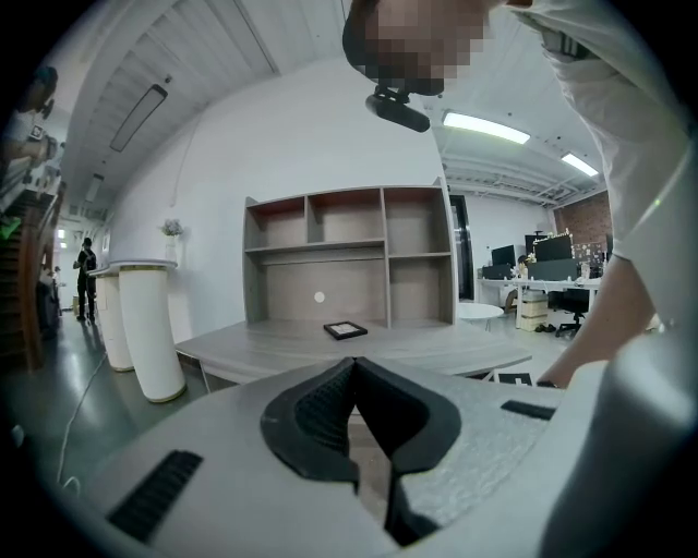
Relative to the camera, the desk at pixel (414, 351) sits at a depth of 389 mm.
In camera coordinates, the spot at (481, 310) has a depth of 933 mm.
From the lens, the spot at (244, 324) is about 678 mm away.
The photo places the spot at (229, 199) at a depth of 822 mm.
Measured in 3D, the distance from the desk at pixel (414, 351) to the spot at (481, 310) is 909 mm.
distance from the spot at (229, 199) to the spot at (449, 135) is roughly 2581 mm
Straight-line distance, the spot at (244, 324) to the spot at (333, 142): 1043 mm.
